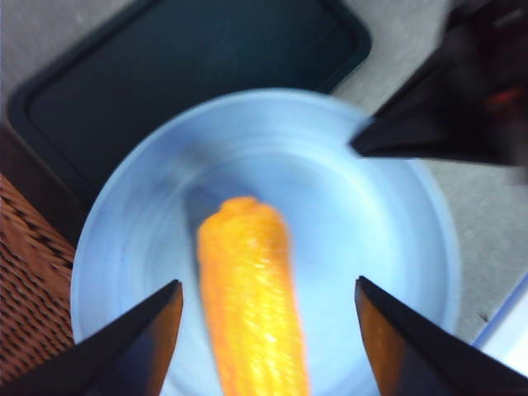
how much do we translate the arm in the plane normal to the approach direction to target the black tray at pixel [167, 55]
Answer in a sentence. The offset is 8.7 cm to the left and 7.3 cm up.
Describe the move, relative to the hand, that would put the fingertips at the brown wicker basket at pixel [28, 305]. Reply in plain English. Approximately 16.8 cm to the left, 9.0 cm down and 11.3 cm forward.
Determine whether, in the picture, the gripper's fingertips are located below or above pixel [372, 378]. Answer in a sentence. The gripper's fingertips appear above pixel [372, 378] in the picture.
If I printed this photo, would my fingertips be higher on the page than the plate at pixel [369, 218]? No.
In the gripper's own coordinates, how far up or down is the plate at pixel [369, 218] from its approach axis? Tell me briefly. The gripper should go 4.5 cm down.
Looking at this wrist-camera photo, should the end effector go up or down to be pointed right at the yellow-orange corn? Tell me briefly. Move the hand down.
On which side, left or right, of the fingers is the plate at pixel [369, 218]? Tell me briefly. Going by the photo, right.
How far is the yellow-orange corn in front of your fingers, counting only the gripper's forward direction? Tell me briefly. 6.4 cm ahead.
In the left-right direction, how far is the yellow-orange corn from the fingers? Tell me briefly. Around 0.2 cm to the left.
